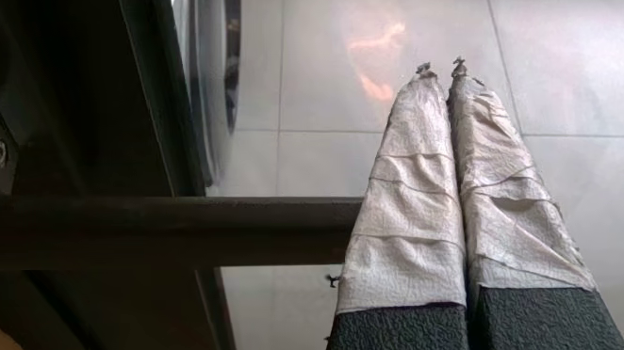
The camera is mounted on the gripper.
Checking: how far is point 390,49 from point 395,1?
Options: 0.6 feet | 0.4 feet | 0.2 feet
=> 0.6 feet
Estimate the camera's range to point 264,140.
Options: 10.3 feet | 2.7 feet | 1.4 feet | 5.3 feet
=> 5.3 feet
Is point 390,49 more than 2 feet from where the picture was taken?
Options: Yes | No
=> Yes
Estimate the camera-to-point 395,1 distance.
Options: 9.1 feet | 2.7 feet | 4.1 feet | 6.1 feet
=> 6.1 feet
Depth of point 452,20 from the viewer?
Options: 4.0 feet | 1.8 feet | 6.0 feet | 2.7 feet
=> 6.0 feet
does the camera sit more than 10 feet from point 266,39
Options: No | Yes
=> No
